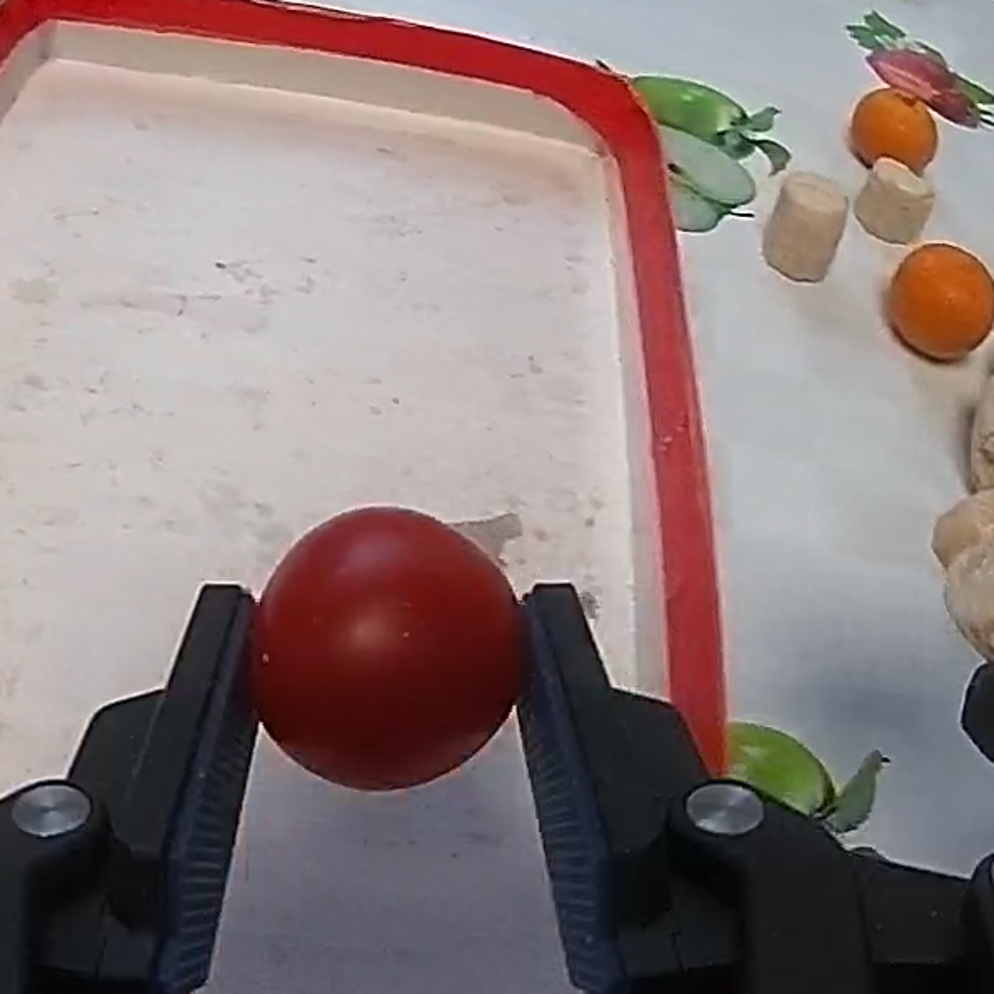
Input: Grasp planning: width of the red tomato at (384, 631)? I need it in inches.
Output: 1.2
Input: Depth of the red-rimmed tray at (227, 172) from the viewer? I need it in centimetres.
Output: 29.9
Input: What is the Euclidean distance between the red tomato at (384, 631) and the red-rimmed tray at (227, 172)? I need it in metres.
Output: 0.216
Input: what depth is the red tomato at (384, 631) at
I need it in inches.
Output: 4.1
